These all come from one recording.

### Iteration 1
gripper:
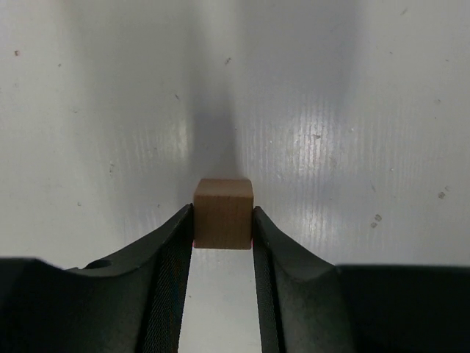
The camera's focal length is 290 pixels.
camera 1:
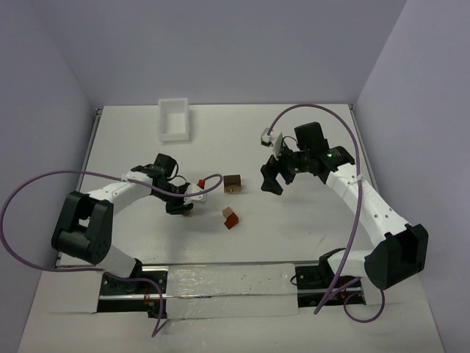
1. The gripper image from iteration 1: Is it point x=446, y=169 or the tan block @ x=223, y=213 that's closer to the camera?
tan block @ x=223, y=213
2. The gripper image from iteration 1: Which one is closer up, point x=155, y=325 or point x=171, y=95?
point x=155, y=325

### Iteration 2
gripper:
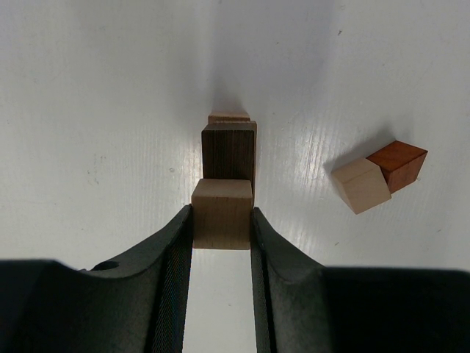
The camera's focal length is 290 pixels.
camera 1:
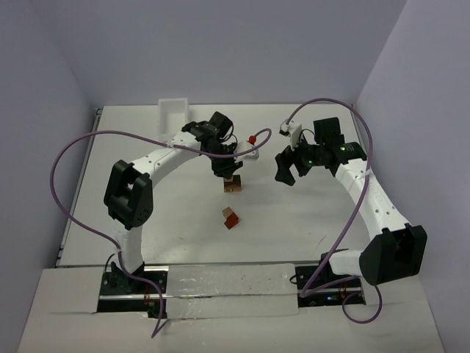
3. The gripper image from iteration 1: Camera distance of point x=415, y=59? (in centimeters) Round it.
15
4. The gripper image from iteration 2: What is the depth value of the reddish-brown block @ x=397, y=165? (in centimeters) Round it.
20
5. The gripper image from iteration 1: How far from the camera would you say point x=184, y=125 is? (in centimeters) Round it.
16
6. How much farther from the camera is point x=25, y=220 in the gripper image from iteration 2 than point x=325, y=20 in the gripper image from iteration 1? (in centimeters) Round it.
12
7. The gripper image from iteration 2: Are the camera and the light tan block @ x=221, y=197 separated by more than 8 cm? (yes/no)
Yes
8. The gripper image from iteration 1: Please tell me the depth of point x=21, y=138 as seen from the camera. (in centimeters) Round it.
16
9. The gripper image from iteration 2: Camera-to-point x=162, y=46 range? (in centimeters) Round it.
21
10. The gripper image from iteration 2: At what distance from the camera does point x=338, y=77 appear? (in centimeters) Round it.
22
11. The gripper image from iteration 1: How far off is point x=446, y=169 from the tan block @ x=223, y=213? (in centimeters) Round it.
13
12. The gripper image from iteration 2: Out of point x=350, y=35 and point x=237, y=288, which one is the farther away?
point x=237, y=288
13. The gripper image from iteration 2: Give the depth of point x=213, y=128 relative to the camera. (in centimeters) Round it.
16
